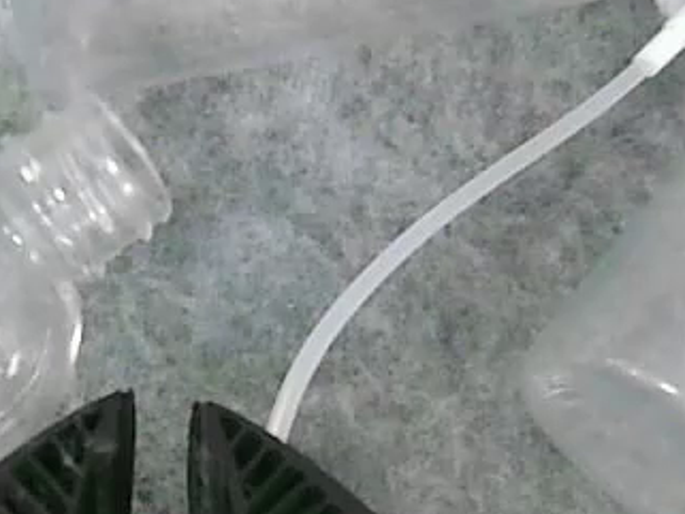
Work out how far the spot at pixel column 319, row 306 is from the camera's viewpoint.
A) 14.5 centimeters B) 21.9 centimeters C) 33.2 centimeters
A)
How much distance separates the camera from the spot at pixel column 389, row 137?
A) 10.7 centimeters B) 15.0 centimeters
B)
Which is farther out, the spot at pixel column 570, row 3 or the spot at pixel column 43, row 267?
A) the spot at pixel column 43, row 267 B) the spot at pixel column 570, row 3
B)
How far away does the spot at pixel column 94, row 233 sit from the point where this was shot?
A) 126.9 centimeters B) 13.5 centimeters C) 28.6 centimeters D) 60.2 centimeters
B)
